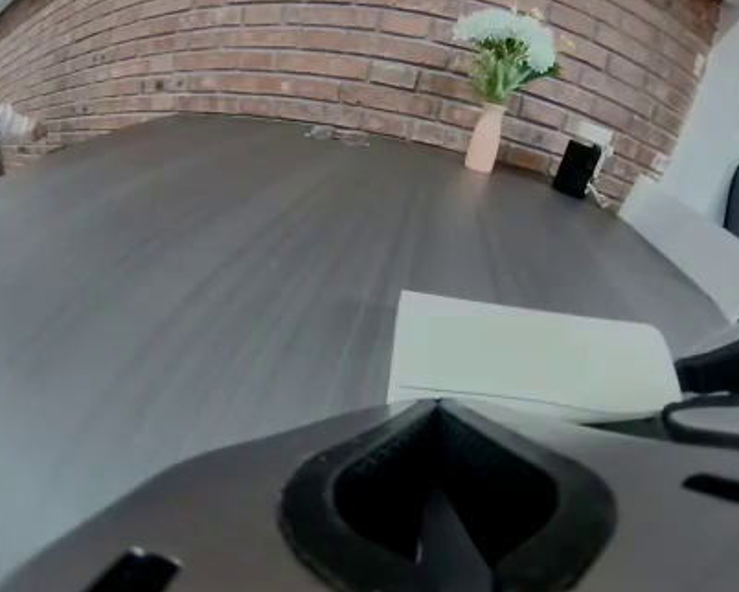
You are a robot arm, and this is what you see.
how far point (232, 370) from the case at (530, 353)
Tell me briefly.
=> approx 5.6 inches
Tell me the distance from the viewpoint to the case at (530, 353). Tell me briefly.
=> 4.5 inches or so.
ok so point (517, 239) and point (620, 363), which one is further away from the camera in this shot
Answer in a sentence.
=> I'd go with point (517, 239).
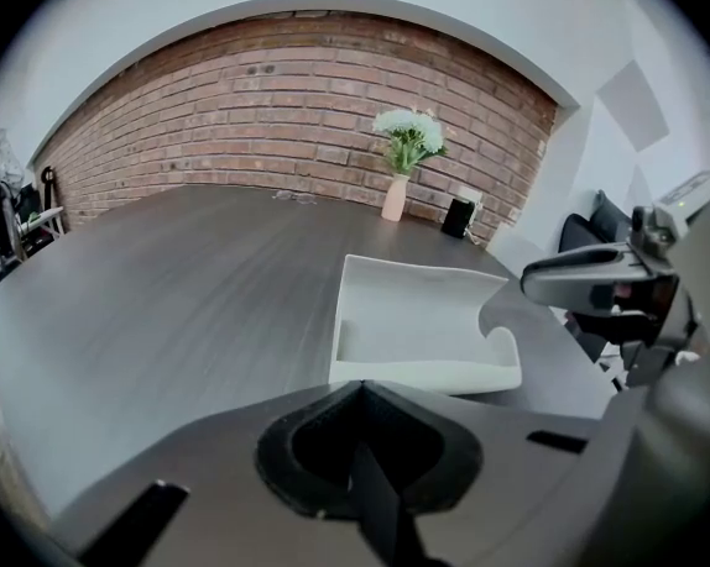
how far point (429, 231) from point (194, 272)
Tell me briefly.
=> approx 21.4 inches
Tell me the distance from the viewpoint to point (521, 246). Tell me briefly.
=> 16.3 inches or so.
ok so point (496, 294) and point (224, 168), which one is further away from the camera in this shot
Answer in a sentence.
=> I'd go with point (224, 168).
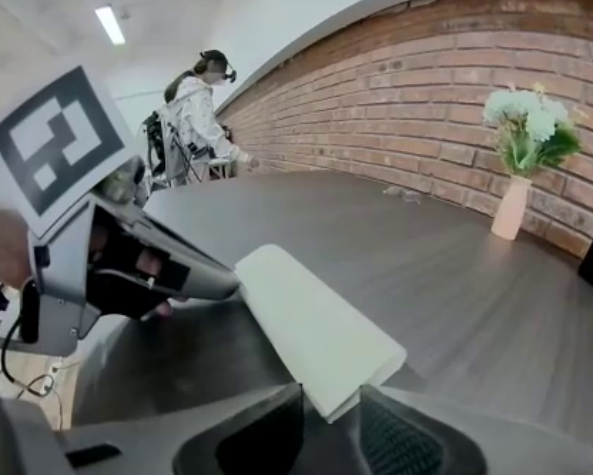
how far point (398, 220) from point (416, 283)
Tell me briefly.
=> approx 8.4 inches
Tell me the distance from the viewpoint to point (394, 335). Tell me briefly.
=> 5.6 inches or so.
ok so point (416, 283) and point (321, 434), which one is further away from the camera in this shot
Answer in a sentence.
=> I'd go with point (416, 283).
